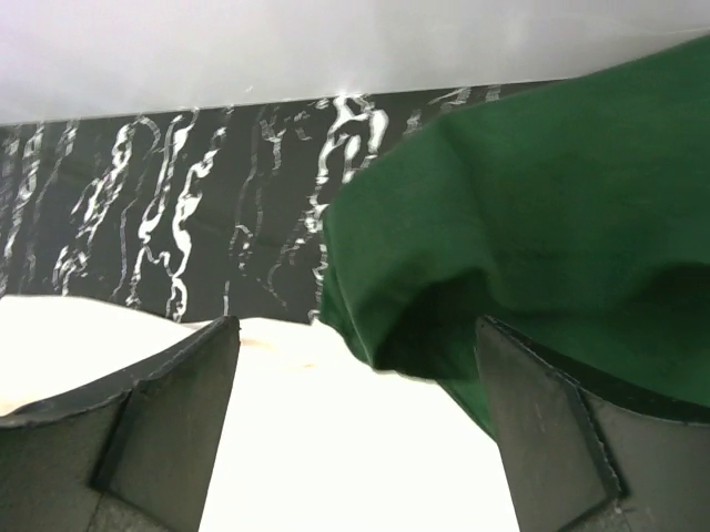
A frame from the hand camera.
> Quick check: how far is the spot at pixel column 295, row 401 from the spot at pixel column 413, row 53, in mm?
199 mm
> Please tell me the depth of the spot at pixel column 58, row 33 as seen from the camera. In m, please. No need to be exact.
0.26 m
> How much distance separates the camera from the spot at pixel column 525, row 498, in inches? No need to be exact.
4 in
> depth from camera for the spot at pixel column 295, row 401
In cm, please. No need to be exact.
25 cm
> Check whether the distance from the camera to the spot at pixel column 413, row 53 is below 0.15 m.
no
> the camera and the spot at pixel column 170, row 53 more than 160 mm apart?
yes
